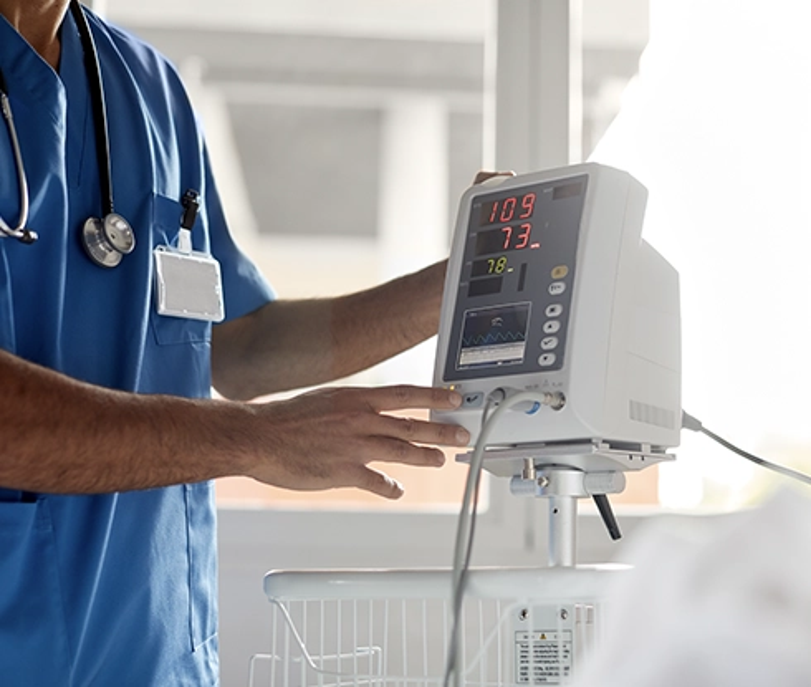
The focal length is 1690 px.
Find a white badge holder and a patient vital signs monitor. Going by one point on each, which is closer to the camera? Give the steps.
White badge holder: pixel (187, 277), depth ≈ 183.8 cm
Patient vital signs monitor: pixel (563, 313), depth ≈ 153.5 cm
Compare the depths: 153.5 < 183.8
Answer: patient vital signs monitor
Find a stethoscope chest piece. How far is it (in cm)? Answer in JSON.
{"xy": [108, 239], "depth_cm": 174.2}
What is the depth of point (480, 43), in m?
2.439
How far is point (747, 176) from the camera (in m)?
2.296
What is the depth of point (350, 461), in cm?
158.6
